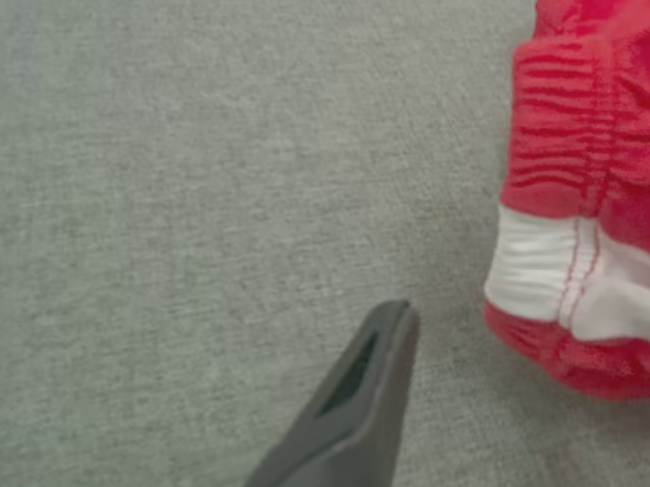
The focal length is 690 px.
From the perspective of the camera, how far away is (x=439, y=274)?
0.149 meters

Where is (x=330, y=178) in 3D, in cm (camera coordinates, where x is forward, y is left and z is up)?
(16.8, -0.1, 1.5)

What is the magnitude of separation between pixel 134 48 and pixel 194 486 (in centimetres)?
12.2

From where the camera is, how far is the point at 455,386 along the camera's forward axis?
133 millimetres

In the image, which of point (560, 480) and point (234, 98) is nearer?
point (560, 480)

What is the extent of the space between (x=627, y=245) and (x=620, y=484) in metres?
0.053

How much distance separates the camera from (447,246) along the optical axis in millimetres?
154

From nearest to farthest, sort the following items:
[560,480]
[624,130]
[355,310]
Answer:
[624,130] → [560,480] → [355,310]

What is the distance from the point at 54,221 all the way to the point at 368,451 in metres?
0.102

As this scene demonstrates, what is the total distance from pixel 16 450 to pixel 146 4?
13.3 cm

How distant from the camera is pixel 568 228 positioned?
0.100 metres

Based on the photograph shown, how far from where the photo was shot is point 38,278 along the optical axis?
0.499 feet

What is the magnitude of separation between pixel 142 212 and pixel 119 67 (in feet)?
0.171

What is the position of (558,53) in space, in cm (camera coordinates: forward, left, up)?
(10.2, -3.6, 3.0)

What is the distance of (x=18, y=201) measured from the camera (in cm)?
16.5

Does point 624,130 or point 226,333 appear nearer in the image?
point 624,130

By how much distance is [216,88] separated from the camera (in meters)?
0.189

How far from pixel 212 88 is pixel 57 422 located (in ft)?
0.298

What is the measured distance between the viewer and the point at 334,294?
0.147 metres

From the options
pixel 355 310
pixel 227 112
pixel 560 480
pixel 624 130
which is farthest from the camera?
pixel 227 112

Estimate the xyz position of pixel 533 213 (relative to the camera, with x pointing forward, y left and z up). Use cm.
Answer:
(10.0, -3.1, 0.5)

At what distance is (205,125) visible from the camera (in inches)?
7.06

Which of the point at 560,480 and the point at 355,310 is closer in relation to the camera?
the point at 560,480
